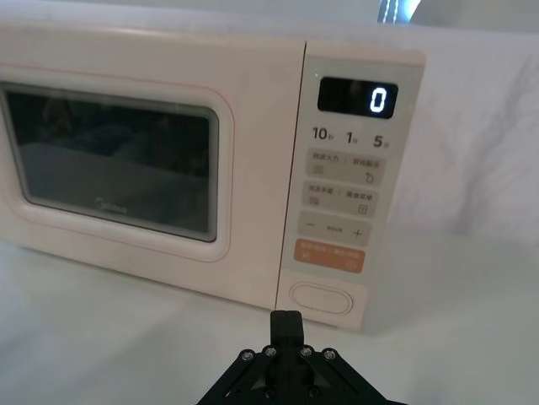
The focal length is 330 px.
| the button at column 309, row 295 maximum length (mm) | 57 |
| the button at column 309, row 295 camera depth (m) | 0.304 |
